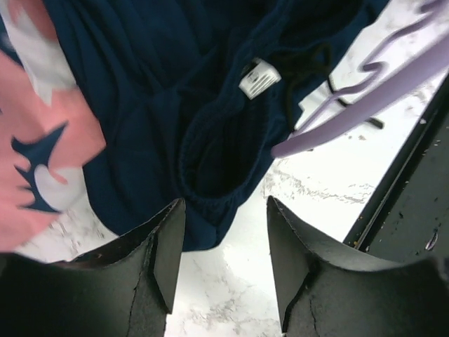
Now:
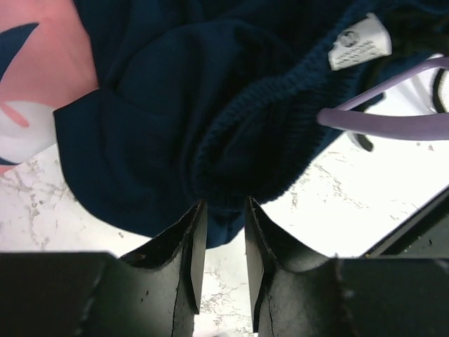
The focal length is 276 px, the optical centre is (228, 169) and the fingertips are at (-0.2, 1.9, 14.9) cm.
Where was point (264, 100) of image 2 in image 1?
[210, 121]
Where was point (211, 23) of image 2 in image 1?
[163, 92]
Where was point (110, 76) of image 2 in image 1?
[112, 139]
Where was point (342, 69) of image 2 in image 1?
[256, 96]
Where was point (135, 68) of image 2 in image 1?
[126, 127]
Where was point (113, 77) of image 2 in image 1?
[114, 138]
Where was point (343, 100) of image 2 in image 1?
[269, 115]
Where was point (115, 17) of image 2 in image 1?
[112, 105]
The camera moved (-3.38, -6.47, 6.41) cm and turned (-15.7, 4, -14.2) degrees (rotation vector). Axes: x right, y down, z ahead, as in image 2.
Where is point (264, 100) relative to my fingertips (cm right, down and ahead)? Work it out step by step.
Same point in image 1: (210, 121)
Lens distortion: small
Without the rotation = (210, 121) rotated by (15.7, -4, 14.2) degrees = (212, 31)
Shift in y = 31 - 100 = -69 px
Pixels from centre = 31 - 169 = -138 px
Depth = (focal length * move down - pixels from centre * move ahead) / shift = (276 * (-6.47) - (-138) * 6.41) / (-69) = (-1785.72 - (-884.58)) / (-69) = -901.14 / (-69) = 13.1 cm
Right of the camera = (x - centre x) * depth / focal length = (264 - 228) * 13.1 / 276 = 1.7 cm
Down from the camera = (y - centre y) * depth / focal length = (100 - 169) * 13.1 / 276 = -3.3 cm
From the fingertips = (right, down, depth) - fingertips = (1.7, -3.3, 13.1) - (-0.2, 1.9, 14.9) = (1.9, -5.2, -1.8) cm
If I closed now, would that point be between the fingertips? no
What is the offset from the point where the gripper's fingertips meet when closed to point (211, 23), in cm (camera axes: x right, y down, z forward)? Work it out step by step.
Same point in image 1: (163, 92)
Lens distortion: small
Without the rotation = (163, 92) rotated by (15.7, -4, 14.2) degrees = (167, -20)
Shift in x = 167 - 211 = -44 px
Pixels from centre = 167 - 228 = -61 px
Depth = (focal length * move right - pixels from centre * move ahead) / shift = (276 * (-3.38) - (-61) * 6.41) / (-44) = (-932.88 - (-391.01)) / (-44) = -541.87 / (-44) = 12.3 cm
Right of the camera = (x - centre x) * depth / focal length = (211 - 228) * 12.3 / 276 = -0.8 cm
Down from the camera = (y - centre y) * depth / focal length = (23 - 169) * 12.3 / 276 = -6.5 cm
From the fingertips = (right, down, depth) - fingertips = (-0.8, -6.5, 12.3) - (-0.2, 1.9, 14.9) = (-0.6, -8.4, -2.6) cm
If I closed now, would that point be between the fingertips? no
